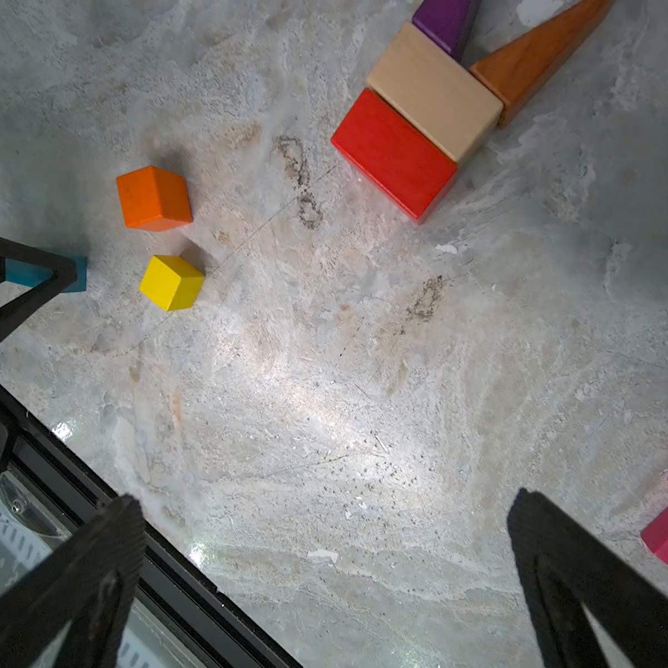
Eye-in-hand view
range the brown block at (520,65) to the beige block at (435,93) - 3.7 cm.
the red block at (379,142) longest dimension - 6.0 cm.
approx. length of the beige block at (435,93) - 6.0 cm.
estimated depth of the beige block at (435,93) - 17.5 cm.
